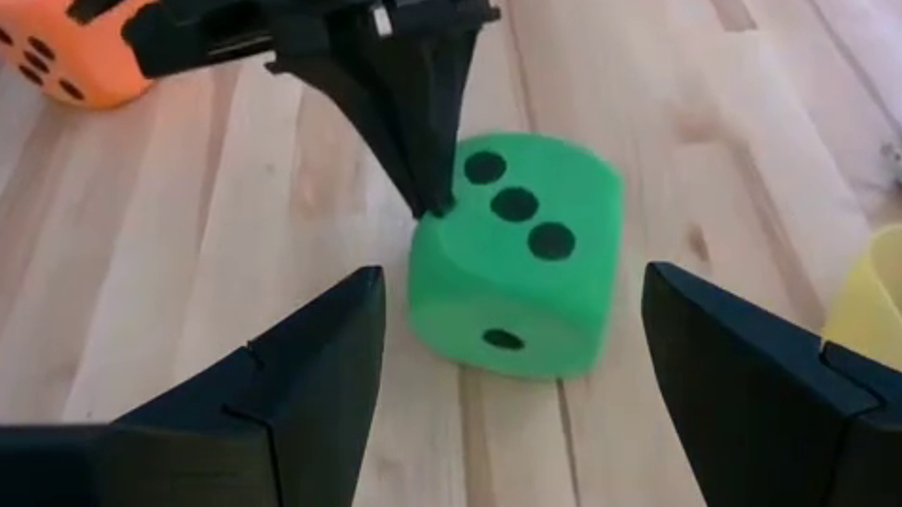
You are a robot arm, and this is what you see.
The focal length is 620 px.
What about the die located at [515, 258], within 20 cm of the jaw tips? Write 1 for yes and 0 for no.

1

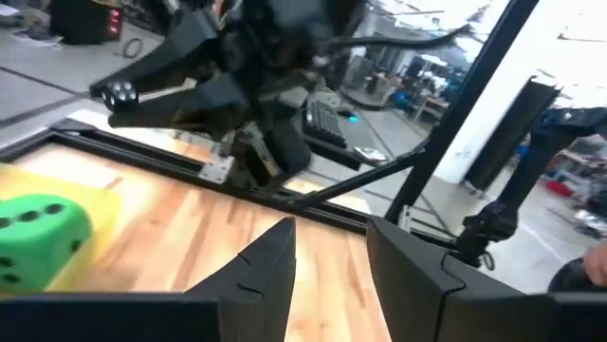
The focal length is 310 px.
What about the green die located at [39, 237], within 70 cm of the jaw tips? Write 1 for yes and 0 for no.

1

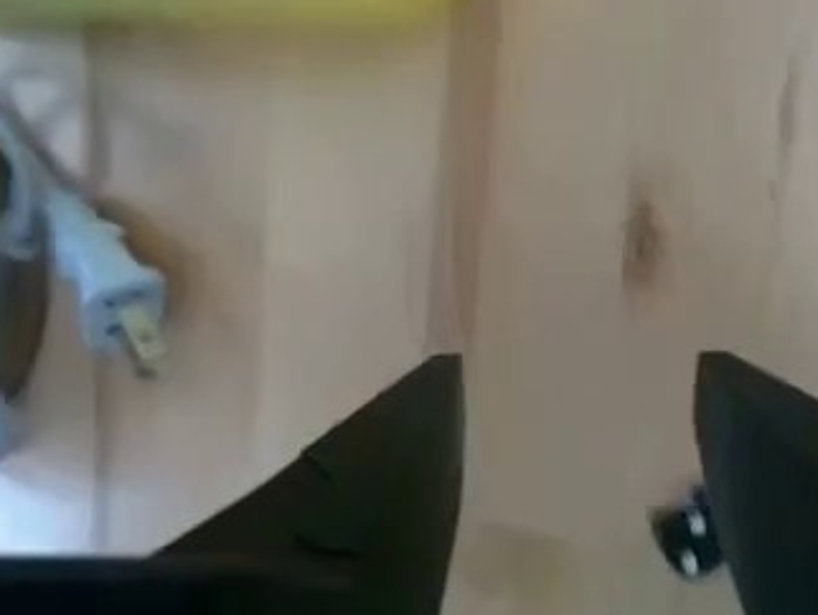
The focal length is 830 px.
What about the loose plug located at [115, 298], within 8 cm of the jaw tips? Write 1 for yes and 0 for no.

0

